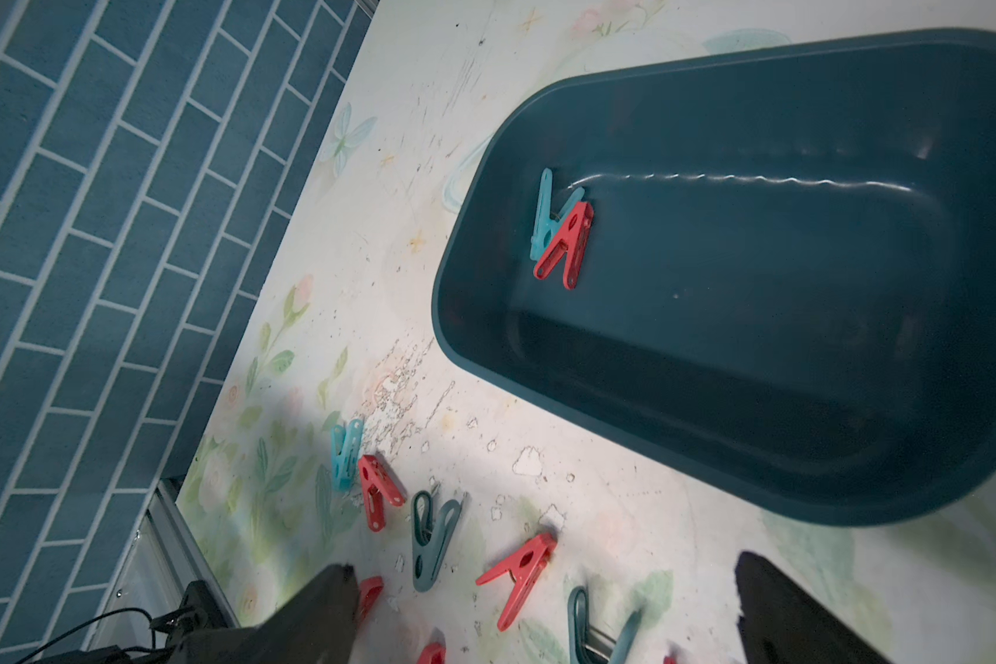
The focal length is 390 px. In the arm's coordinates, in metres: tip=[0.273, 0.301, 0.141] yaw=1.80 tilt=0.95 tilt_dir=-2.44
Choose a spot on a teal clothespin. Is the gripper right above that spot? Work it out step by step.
Teal clothespin: pixel (430, 536)
Going straight down, the gripper lands at: (672, 540)
Offset right in the picture ≈ -0.151 m
Offset up in the picture ≈ -0.005 m
Picture right, in the arm's axes = (cos(yaw), sin(yaw)) = (cos(1.80), sin(1.80)) = (-0.227, 0.974)
Picture up, in the arm's axes = (-sin(yaw), cos(yaw)) = (-0.974, -0.227)
Move = offset right × picture right + offset up × picture up = -0.151 × (-0.227, 0.974) + (-0.005) × (-0.974, -0.227) = (0.039, -0.146) m
Goal = tip + move = (0.273, 0.301) + (0.039, -0.146) = (0.312, 0.155) m
Length of the move = √(0.039² + (-0.146)²) = 0.151 m
Lined up (within 0.02 m)? 0.151 ≥ 0.02, so no
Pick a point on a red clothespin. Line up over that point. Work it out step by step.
Red clothespin: pixel (524, 563)
Going straight down, the gripper lands at: (672, 540)
Offset right in the picture ≈ -0.083 m
Offset up in the picture ≈ -0.016 m
Picture right, in the arm's axes = (cos(yaw), sin(yaw)) = (cos(1.80), sin(1.80)) = (-0.227, 0.974)
Picture up, in the arm's axes = (-sin(yaw), cos(yaw)) = (-0.974, -0.227)
Move = offset right × picture right + offset up × picture up = -0.083 × (-0.227, 0.974) + (-0.016) × (-0.974, -0.227) = (0.034, -0.077) m
Goal = tip + move = (0.273, 0.301) + (0.034, -0.077) = (0.307, 0.224) m
Length of the move = √(0.034² + (-0.077)²) = 0.084 m
Lined up before the move (within 0.02 m)? 0.084 ≥ 0.02, so no
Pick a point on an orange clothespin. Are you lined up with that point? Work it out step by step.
Orange clothespin: pixel (375, 480)
Going straight down, the gripper lands at: (672, 540)
Offset right in the picture ≈ -0.218 m
Offset up in the picture ≈ 0.028 m
Picture right, in the arm's axes = (cos(yaw), sin(yaw)) = (cos(1.80), sin(1.80)) = (-0.227, 0.974)
Picture up, in the arm's axes = (-sin(yaw), cos(yaw)) = (-0.974, -0.227)
Move = offset right × picture right + offset up × picture up = -0.218 × (-0.227, 0.974) + 0.028 × (-0.974, -0.227) = (0.022, -0.219) m
Goal = tip + move = (0.273, 0.301) + (0.022, -0.219) = (0.295, 0.082) m
Length of the move = √(0.022² + (-0.219)²) = 0.220 m
Lined up (within 0.02 m)? 0.220 ≥ 0.02, so no
